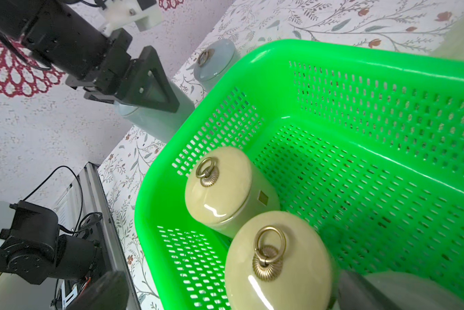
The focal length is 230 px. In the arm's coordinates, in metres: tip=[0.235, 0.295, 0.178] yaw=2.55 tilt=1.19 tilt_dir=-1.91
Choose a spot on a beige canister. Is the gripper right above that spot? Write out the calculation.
Beige canister: at (276, 284)
Going straight down, the gripper lands at: (292, 306)
Error right in the image ≈ -0.009 m
Error up in the image ≈ 0.011 m
Image right, in the arm's axes = (cos(yaw), sin(yaw)) = (cos(2.55), sin(2.55)) = (-0.830, 0.558)
Image up, in the arm's axes = (-sin(yaw), cos(yaw)) = (-0.558, -0.830)
Move = error right · image right + error up · image up = -0.009 · (-0.830, 0.558) + 0.011 · (-0.558, -0.830) = (0.001, -0.014) m
Goal = tip + move = (0.235, 0.295) + (0.001, -0.014) = (0.236, 0.281) m
Distance to move = √(0.001² + (-0.014)²) = 0.014 m
Lined up (within 0.02 m)? 0.014 < 0.02, so yes
